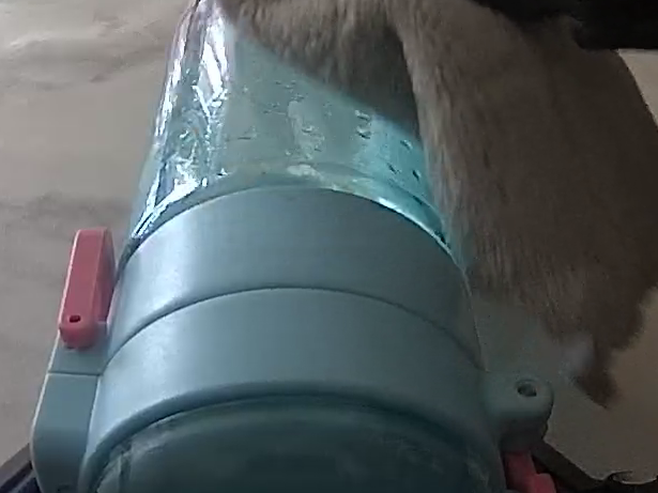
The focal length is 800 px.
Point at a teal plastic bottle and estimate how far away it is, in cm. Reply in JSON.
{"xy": [281, 426], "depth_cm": 9.2}
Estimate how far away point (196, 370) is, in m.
0.096
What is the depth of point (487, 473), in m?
0.098
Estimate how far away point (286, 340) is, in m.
0.098
